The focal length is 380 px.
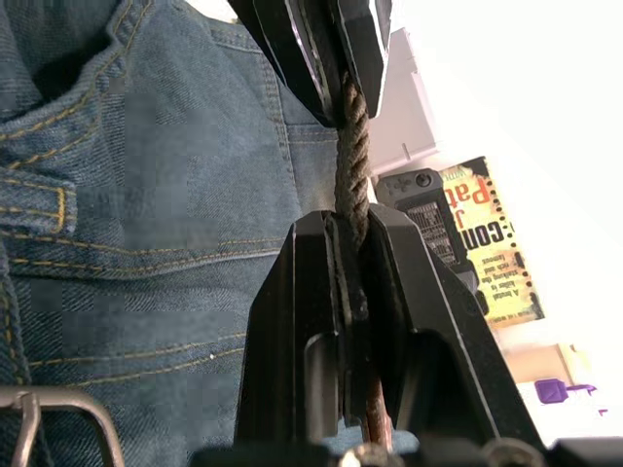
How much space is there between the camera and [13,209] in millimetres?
93

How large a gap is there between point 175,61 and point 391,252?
0.177 m

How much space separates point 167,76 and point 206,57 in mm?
46

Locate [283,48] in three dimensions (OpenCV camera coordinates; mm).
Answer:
(-6, -38, 80)

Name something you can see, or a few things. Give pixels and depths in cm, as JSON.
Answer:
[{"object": "strap", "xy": [350, 165], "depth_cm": 8.3}]

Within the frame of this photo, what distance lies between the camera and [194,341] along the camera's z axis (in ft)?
0.458

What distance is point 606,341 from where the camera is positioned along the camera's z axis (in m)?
0.488

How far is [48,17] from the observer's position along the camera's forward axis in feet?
0.435

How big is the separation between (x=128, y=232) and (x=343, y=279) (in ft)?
0.311

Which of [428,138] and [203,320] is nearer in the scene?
[203,320]

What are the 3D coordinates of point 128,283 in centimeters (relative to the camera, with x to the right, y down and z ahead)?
(-6.1, 1.8, 12.4)

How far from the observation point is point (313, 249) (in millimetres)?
70

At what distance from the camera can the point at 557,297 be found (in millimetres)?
519

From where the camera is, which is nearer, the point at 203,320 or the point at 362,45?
the point at 362,45

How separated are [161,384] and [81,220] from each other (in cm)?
5.8

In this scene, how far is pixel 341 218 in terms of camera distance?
8.3cm

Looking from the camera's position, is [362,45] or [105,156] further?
[105,156]

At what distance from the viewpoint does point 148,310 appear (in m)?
0.128
